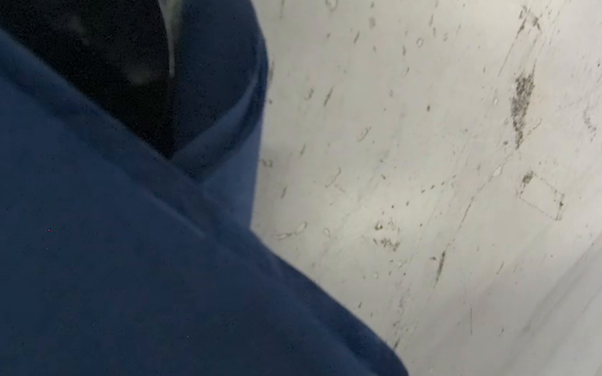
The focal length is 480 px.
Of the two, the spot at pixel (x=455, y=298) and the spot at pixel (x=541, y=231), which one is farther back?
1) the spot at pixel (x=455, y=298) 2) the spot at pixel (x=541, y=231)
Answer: 2
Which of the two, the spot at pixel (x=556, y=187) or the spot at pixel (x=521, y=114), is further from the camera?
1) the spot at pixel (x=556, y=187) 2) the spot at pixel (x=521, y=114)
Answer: 1
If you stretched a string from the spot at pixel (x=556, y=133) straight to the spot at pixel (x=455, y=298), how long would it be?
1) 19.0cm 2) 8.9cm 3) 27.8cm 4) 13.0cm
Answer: 2
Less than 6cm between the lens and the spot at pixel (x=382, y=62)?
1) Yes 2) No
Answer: 2
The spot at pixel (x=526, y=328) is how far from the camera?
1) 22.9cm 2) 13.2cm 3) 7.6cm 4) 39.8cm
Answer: 1
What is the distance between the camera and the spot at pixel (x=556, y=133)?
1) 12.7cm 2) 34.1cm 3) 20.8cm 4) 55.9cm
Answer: 3
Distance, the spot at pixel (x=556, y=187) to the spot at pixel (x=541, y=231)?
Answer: 2.1cm
